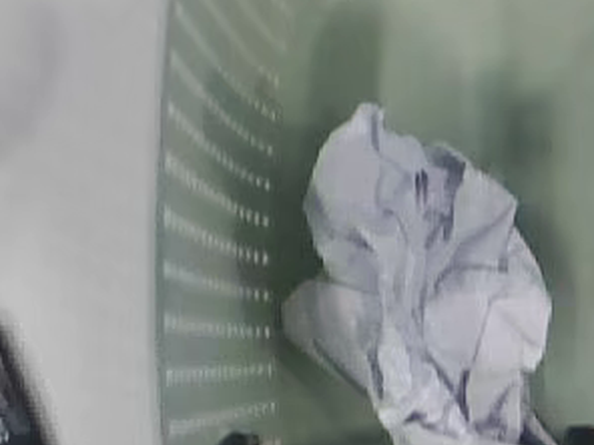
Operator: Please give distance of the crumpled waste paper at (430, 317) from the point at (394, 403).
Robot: 23 mm or so.
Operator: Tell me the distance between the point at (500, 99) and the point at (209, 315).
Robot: approx 112 mm
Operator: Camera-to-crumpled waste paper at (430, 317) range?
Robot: The camera is 232 mm from the crumpled waste paper at (430, 317).
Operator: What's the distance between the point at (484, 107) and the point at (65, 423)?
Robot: Estimated: 151 mm.
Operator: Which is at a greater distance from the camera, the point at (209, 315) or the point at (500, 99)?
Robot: The point at (500, 99) sits farther back.
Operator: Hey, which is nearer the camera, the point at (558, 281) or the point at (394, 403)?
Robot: The point at (394, 403), I think.
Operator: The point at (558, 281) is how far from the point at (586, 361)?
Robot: My estimate is 24 mm.
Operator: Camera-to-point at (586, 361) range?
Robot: About 273 mm from the camera.
